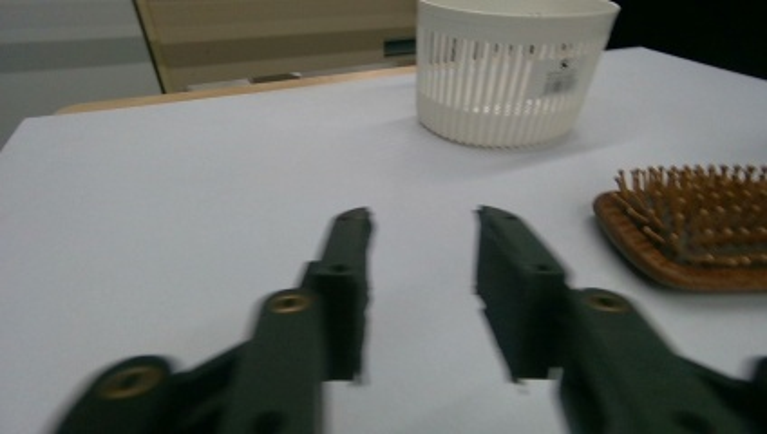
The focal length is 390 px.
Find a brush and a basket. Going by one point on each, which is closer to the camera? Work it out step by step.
Brush: pixel (693, 225), depth ≈ 19.7 cm
Basket: pixel (511, 76), depth ≈ 28.0 cm
Depths: 19.7 < 28.0
Closer: brush
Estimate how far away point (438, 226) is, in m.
0.236
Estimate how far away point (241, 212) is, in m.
0.242
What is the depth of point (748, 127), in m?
0.371
